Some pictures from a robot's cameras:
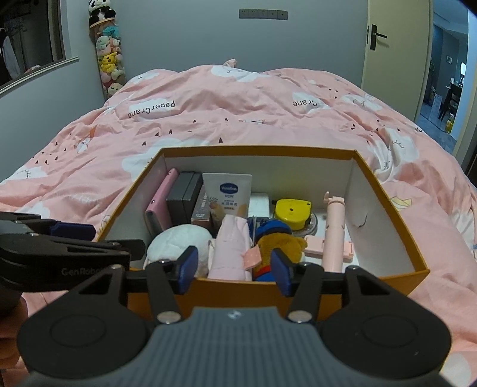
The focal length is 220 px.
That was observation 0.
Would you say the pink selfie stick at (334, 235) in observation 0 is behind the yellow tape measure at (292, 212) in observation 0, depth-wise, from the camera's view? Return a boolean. False
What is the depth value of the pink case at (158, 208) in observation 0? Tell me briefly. Maybe 27.6 cm.
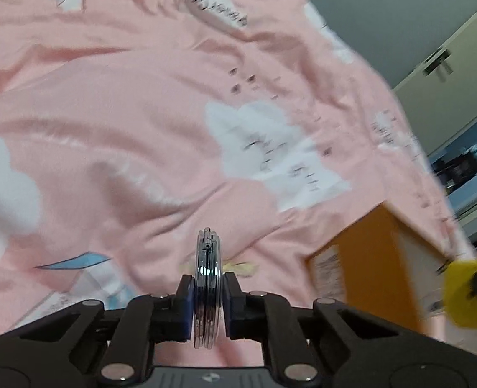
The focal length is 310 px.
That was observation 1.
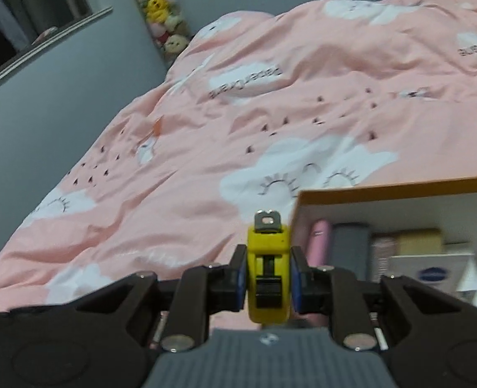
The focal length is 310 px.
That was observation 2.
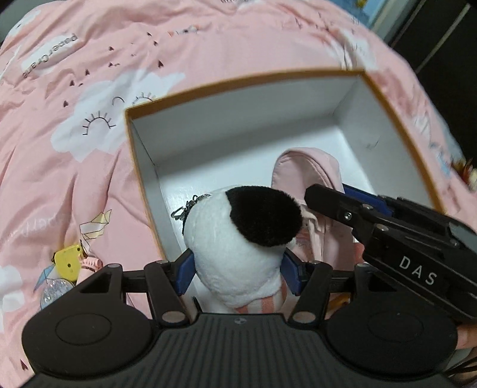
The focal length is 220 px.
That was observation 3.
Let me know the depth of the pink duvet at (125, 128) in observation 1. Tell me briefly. Roughly 25.3 cm from the viewpoint.
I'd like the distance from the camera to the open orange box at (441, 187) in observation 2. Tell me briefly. About 21.4 cm from the camera.
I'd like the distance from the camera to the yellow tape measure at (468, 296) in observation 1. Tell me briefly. It's roughly 16.7 cm from the lens.
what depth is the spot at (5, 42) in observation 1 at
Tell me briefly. Depth: 22.5 cm.
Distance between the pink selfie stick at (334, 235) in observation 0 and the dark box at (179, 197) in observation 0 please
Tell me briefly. Around 21.0 cm, point to point.
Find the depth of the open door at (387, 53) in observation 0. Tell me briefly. 137.2 cm, roughly.
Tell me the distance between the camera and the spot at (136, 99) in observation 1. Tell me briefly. Somewhere near 28.3 cm.
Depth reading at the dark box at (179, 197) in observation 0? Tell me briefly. It's 28.4 cm away.
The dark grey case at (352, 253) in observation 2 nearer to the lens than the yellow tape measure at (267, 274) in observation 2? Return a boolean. False
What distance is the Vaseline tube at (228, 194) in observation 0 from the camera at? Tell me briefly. Around 27.0 cm.
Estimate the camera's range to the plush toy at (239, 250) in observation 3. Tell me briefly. It's roughly 11.3 cm from the lens.
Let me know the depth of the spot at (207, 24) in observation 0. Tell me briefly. Approximately 156.4 cm.
